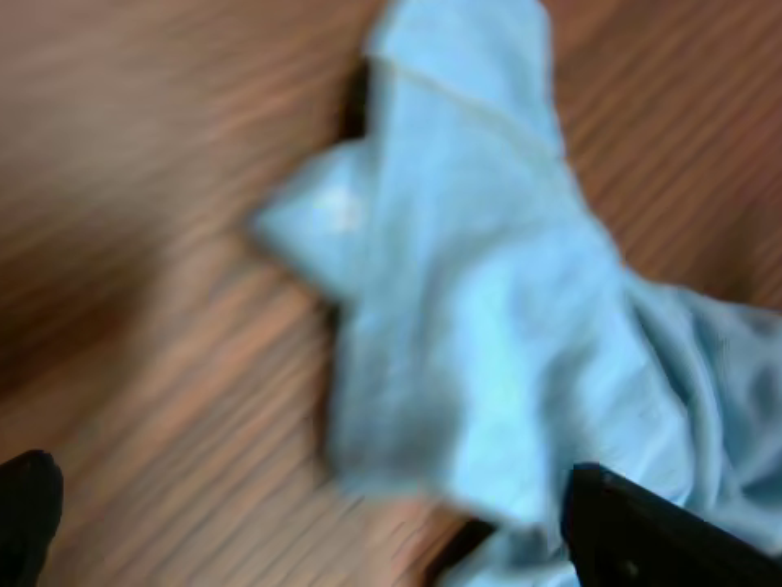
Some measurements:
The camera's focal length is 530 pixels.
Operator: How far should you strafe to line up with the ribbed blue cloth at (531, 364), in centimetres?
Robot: 5.9 centimetres right
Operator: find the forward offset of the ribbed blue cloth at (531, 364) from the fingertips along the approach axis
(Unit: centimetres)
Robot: 4.8 centimetres
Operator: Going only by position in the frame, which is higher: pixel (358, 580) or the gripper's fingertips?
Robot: the gripper's fingertips
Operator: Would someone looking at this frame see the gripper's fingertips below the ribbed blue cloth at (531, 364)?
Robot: yes
